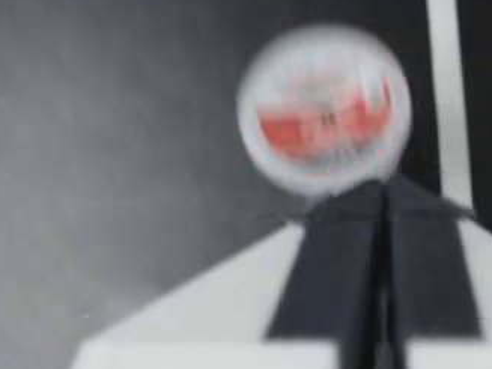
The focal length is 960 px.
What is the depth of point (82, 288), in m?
0.316
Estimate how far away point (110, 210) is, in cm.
32.2
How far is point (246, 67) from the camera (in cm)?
33.2
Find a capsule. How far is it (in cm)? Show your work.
Location: (325, 110)
Opposite edges: (241, 136), (407, 82)
Size in the image = √((407 - 241)² + (136 - 82)²) = 175 px
Physical size ≈ 5.4 cm
Depth = focal length · physical size / size in the image = 960 · 5.4 / 175 = 29.6 cm
